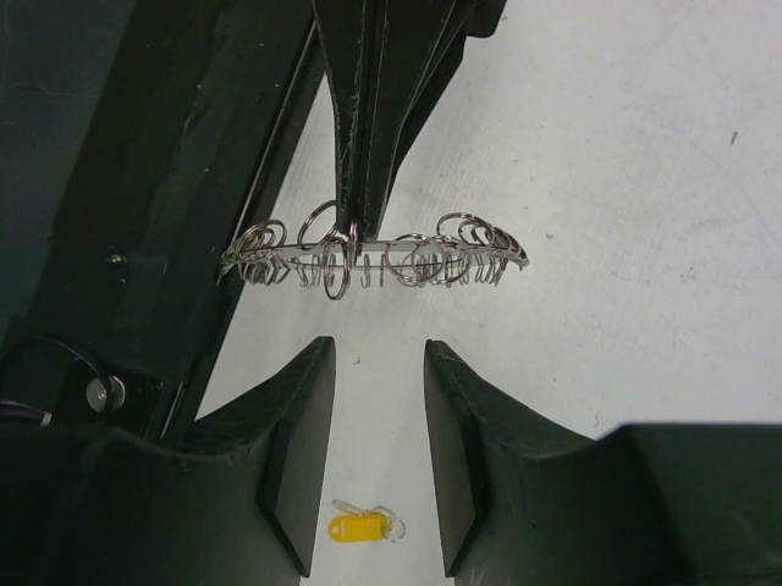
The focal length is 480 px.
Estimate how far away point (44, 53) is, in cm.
37.6
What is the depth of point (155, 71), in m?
0.38
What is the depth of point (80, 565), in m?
0.03
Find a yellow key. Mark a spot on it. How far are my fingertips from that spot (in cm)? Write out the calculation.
Where the fingertips would meet: pixel (378, 352), depth ~ 14.9 cm
Yellow key: pixel (348, 528), depth ~ 38.8 cm
Forward = object depth - fingertip depth = 38.8 - 14.9 = 23.9 cm
Right of the fingertips ~ -2.9 cm
Down from the fingertips ~ 17.3 cm
Total distance = sqrt(forward**2 + right**2 + down**2) = sqrt(23.9**2 + (-2.9)**2 + 17.3**2) = 29.6 cm
